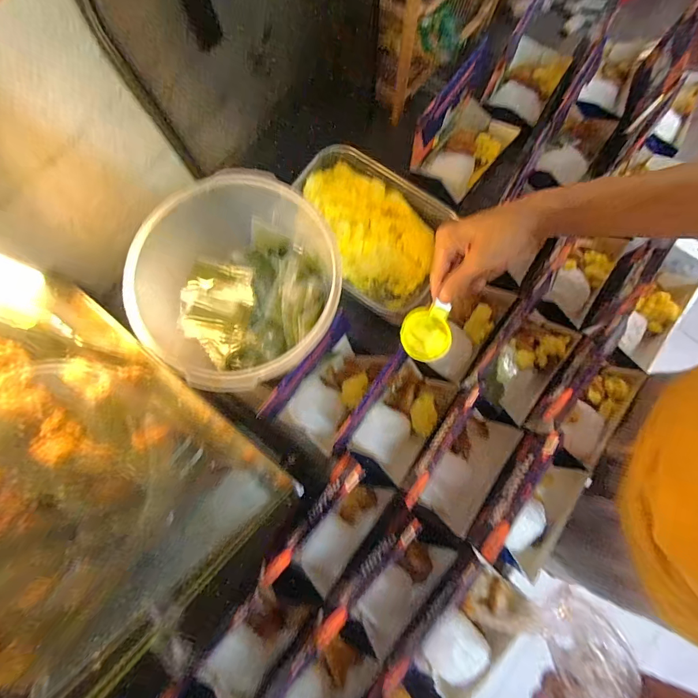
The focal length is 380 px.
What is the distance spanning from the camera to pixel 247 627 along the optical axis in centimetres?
55.3

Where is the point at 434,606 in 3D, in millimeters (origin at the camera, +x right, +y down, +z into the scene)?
(111, 335, 493)

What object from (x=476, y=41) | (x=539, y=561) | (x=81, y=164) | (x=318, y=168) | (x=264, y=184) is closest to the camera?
(x=264, y=184)

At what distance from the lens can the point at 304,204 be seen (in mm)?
457

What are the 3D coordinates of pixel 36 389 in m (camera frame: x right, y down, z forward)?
(-0.253, 0.033, 0.308)

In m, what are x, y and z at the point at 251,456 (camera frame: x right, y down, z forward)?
(-0.126, 0.138, 0.490)

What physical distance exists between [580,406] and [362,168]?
52.9 cm

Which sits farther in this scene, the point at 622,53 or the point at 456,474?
the point at 622,53

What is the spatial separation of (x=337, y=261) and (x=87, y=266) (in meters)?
0.419

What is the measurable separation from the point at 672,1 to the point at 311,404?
114.1cm

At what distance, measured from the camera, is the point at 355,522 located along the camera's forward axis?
0.588 metres

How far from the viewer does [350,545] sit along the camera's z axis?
57.3 centimetres

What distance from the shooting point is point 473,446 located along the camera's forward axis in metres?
0.594

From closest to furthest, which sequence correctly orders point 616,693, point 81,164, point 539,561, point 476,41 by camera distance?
point 616,693
point 81,164
point 539,561
point 476,41

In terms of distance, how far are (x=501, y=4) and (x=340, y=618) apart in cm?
109.5

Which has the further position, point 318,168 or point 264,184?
point 318,168

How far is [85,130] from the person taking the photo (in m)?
0.494

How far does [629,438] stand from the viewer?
0.524m

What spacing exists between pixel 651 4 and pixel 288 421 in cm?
116.5

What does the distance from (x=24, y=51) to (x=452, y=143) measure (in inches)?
23.01

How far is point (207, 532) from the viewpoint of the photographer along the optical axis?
1.499ft

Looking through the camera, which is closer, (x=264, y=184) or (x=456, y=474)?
(x=264, y=184)

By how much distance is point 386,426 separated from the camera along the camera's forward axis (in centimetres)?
57.9
